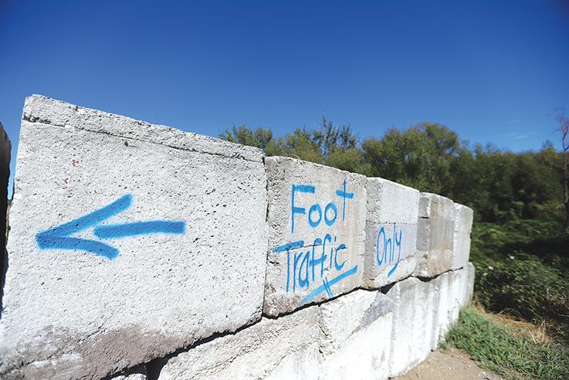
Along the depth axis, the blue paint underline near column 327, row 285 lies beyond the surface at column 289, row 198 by 0.23 m.
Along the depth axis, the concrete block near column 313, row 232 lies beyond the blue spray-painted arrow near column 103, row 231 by 0.58 m.
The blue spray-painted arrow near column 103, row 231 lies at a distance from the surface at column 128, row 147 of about 0.25 m.
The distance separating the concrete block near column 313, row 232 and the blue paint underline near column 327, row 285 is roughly 0.29 m.
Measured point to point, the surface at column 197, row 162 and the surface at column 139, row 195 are 0.22 m apart.
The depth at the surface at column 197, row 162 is 1.25 m.
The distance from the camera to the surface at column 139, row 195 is 1.13 m.
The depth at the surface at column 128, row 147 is 1.11 m.
